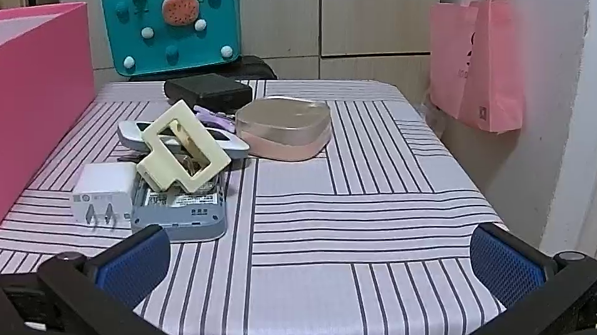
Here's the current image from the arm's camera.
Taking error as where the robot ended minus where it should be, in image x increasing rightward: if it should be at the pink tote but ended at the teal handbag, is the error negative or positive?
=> Negative.
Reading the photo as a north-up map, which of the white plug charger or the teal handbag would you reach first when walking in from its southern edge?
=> The white plug charger.
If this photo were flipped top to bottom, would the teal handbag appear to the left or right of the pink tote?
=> Left.
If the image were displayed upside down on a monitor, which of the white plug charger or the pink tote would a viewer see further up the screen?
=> The white plug charger.
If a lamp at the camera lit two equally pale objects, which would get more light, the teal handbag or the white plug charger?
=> The white plug charger.
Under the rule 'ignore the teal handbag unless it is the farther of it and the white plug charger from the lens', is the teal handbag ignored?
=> No.
